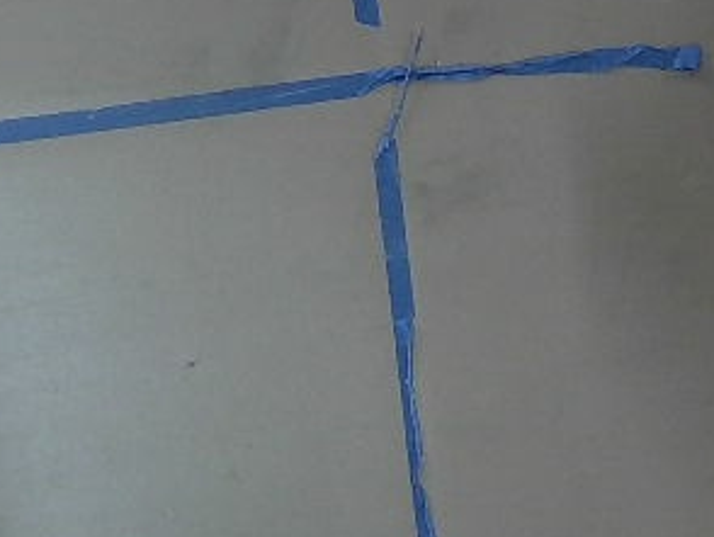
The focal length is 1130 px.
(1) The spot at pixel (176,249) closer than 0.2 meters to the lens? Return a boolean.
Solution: false
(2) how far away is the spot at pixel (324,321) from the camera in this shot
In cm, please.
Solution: 48.6 centimeters
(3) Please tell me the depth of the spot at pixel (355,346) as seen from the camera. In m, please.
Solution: 0.488 meters
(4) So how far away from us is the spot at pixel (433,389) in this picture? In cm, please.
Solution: 49.3 centimeters
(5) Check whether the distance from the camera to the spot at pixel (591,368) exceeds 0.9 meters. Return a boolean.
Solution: false
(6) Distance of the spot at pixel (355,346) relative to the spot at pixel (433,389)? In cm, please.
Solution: 3.9 centimeters
